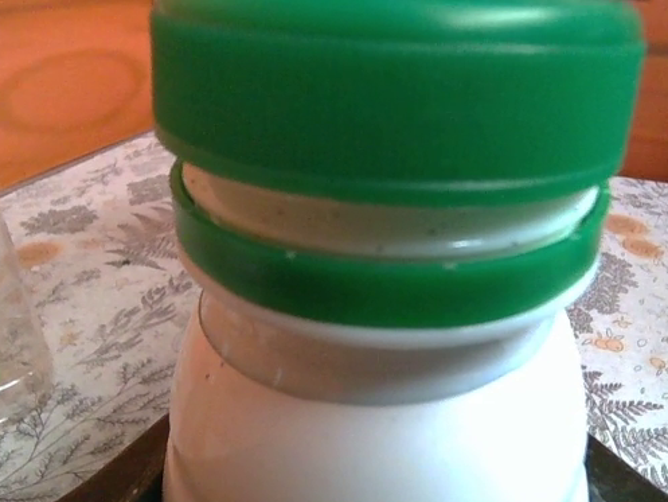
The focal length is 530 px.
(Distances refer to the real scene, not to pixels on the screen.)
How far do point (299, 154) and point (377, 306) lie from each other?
0.054ft

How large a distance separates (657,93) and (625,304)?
314 mm

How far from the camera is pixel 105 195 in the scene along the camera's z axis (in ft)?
1.666

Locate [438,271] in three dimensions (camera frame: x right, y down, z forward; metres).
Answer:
(0.010, 0.002, 0.050)

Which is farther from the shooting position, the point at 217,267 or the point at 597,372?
the point at 597,372

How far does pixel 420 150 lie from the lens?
45 millimetres

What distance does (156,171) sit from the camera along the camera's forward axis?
0.560 meters

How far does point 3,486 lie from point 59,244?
0.751ft

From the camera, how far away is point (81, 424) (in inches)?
10.47

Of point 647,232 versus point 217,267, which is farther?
point 647,232

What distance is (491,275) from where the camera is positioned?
5.2 cm

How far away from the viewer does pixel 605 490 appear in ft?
0.206

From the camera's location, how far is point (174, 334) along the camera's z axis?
1.066ft

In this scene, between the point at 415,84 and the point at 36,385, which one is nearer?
the point at 415,84

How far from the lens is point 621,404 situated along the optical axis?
270mm

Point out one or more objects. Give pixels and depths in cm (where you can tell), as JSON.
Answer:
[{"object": "white plastic bottle", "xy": [367, 447], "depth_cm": 5.5}, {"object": "matching green collar ring", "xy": [381, 279]}]

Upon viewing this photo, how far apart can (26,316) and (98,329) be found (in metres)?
0.075

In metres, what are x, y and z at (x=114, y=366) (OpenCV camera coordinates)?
(-0.123, 0.065, 0.301)
